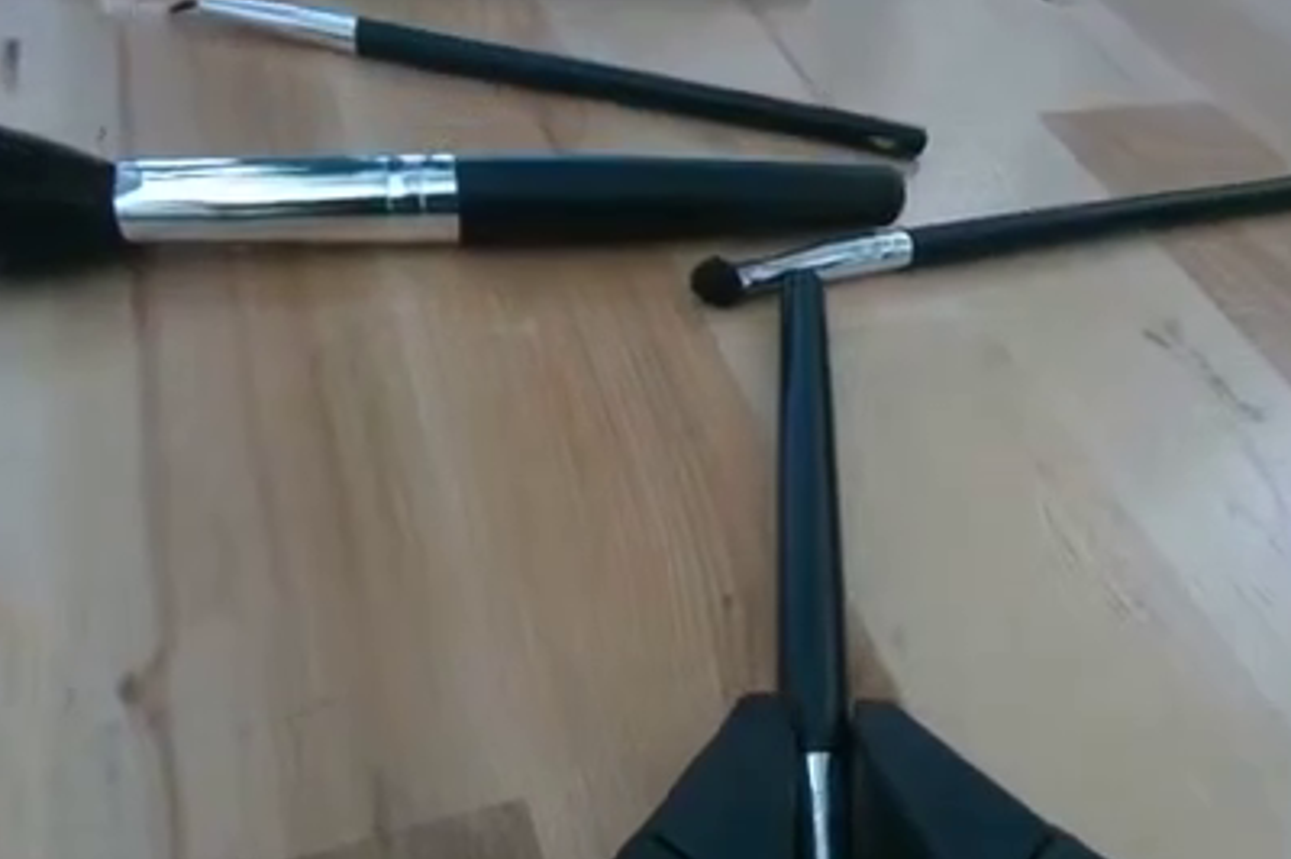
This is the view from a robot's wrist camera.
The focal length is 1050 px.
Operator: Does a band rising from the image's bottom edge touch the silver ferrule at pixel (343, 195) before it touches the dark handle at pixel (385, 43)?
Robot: Yes
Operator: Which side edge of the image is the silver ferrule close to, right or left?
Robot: Left
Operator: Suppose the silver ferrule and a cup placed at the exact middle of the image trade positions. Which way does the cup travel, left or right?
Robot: Left
